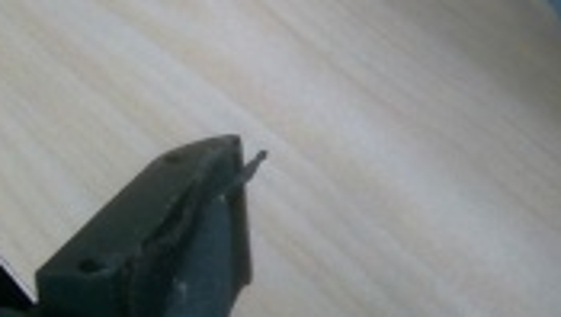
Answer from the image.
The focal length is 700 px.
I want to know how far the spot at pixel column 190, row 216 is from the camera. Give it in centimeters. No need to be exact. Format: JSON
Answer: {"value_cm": 8}
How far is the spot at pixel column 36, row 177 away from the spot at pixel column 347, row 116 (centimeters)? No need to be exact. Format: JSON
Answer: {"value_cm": 6}
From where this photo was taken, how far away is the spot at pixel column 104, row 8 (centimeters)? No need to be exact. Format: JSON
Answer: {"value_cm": 17}
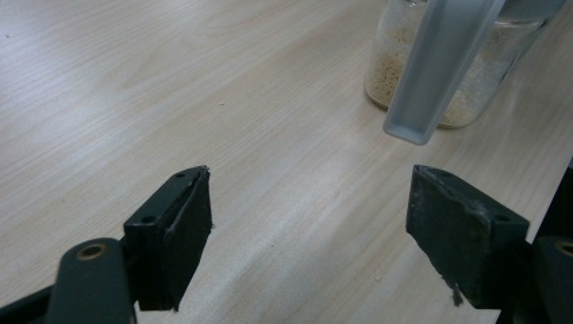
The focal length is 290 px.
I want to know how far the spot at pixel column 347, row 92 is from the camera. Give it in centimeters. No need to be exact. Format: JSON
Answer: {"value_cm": 20}
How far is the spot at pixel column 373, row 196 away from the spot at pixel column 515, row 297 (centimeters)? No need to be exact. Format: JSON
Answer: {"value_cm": 9}
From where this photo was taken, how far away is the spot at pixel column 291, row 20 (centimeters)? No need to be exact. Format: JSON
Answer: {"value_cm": 25}
